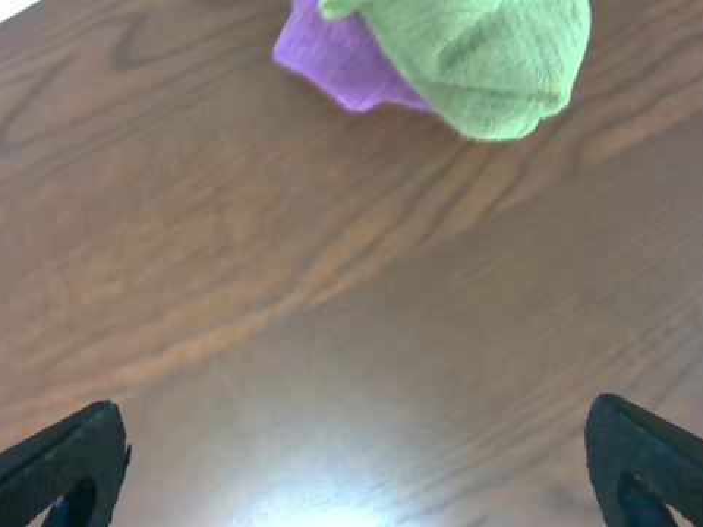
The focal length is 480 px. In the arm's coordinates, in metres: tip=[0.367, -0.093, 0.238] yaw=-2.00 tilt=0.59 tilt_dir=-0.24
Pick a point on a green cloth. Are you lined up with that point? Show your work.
Green cloth: pixel (485, 53)
Going straight down, the gripper lands at: (390, 364)
Offset right in the image ~ 0.061 m
Offset up in the image ~ 0.185 m
Image right, in the arm's axes = (cos(yaw), sin(yaw)) = (cos(-2.00), sin(-2.00)) = (-0.416, -0.909)
Image up, in the arm's axes = (-sin(yaw), cos(yaw)) = (0.909, -0.416)
Move = offset right * image right + offset up * image up = 0.061 * (-0.416, -0.909) + 0.185 * (0.909, -0.416) = (0.143, -0.132) m
Target = tip + move = (0.367, -0.093) + (0.143, -0.132) = (0.510, -0.225) m
Length of the move = sqrt(0.143**2 + (-0.132)**2) = 0.195 m
Lined up (within 0.02 m)? 0.195 >= 0.02, so no
